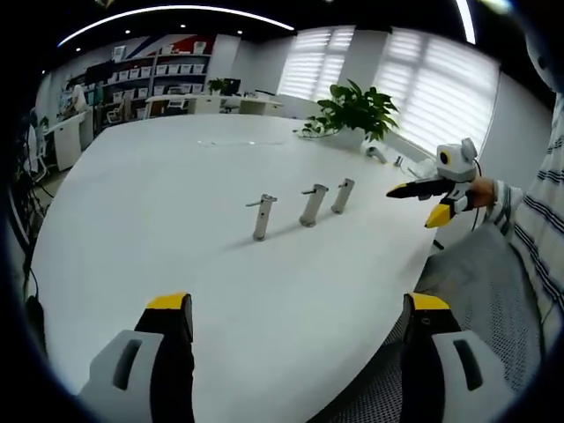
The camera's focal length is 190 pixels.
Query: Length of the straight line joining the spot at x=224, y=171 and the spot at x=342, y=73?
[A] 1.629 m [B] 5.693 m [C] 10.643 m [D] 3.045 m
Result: D
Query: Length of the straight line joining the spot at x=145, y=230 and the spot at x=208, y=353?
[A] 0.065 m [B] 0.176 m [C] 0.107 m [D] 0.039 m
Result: B
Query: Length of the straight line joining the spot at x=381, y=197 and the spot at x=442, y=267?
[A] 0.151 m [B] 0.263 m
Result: B
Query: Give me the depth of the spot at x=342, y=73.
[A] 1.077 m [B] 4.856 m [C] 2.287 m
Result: C
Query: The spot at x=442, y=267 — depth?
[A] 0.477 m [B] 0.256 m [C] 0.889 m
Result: B
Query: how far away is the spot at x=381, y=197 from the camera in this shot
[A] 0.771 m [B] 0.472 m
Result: B
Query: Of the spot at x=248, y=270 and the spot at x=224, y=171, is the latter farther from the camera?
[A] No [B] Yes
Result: B
